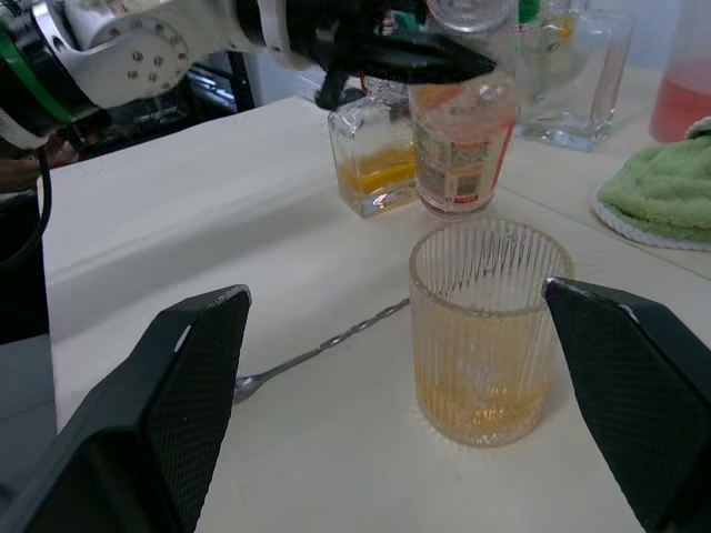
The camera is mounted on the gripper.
The distance from the camera to the square bottle at (374, 160) comes out to 38.2 centimetres.
The camera sees the spot at (271, 247) at a depth of 37.7 centimetres.
In this image, the depth of the spot at (67, 408) is roughly 25.8 centimetres.
Relative to the camera, the spot at (479, 360) sits at a depth of 18.5 centimetres.
